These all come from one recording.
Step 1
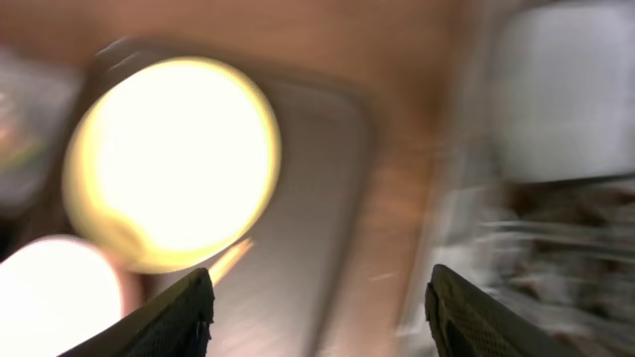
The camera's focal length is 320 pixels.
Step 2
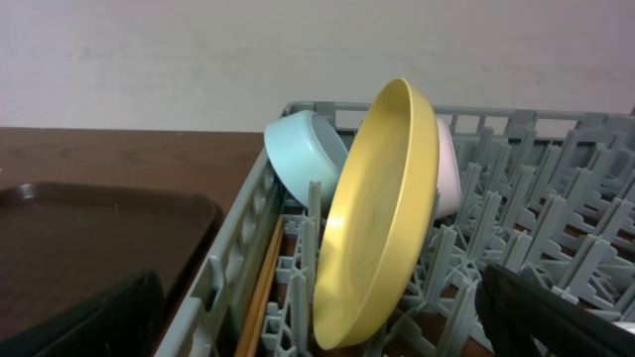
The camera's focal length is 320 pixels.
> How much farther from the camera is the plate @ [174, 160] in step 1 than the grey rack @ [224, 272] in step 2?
3.9 inches.
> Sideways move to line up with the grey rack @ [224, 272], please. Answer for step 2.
Left: 2.3 inches.
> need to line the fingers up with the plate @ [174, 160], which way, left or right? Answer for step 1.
Left.
